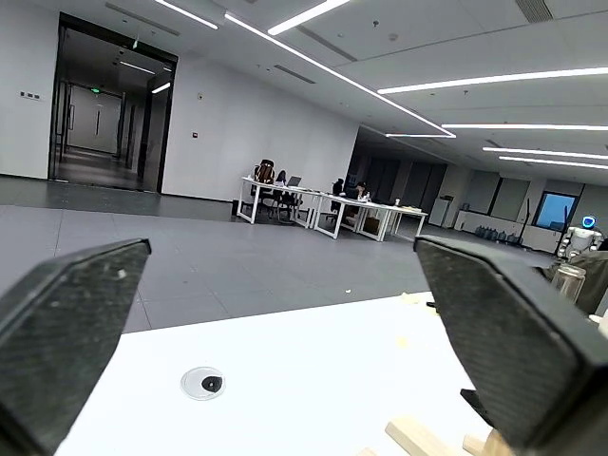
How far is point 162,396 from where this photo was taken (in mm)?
362

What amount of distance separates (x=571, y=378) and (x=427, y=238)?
4.6 centimetres

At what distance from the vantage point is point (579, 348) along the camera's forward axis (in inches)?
1.79

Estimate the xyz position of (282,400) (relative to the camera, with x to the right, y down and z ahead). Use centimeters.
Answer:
(-2.4, 22.7, 39.9)

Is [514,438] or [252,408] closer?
[514,438]

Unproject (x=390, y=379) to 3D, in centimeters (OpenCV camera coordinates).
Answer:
(16.0, 25.0, 50.4)

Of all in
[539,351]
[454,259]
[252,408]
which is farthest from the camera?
[252,408]

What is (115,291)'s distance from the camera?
7.7cm

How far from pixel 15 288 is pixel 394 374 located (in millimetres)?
570

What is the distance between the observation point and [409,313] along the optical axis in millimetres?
822

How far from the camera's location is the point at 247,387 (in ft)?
1.341

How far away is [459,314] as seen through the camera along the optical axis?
0.074m

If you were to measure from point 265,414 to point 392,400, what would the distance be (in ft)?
0.684

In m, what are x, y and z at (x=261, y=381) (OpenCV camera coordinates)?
(-0.056, 0.214, 0.426)

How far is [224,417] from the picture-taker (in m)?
0.352

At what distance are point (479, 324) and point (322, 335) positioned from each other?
55.9cm

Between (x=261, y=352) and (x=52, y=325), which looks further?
(x=261, y=352)

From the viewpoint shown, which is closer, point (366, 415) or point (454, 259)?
point (454, 259)

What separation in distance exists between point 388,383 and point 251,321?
278 mm

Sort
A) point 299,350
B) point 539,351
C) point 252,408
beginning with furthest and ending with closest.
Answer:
point 299,350, point 252,408, point 539,351

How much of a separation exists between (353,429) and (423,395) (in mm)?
171

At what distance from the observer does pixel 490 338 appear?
0.207 feet

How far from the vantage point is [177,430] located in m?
0.322
